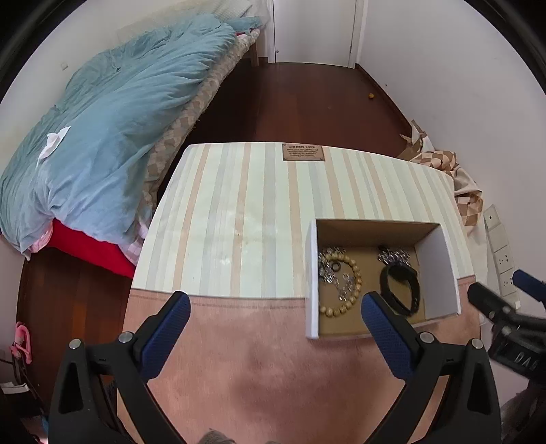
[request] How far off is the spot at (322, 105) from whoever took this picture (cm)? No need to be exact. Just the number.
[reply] 123
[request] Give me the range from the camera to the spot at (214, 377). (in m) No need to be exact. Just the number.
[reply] 0.20
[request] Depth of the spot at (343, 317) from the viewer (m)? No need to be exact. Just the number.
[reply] 0.23
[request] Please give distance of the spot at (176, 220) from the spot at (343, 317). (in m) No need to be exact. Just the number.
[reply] 0.28
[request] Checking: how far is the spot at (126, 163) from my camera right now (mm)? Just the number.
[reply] 278
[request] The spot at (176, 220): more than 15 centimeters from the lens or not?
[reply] yes
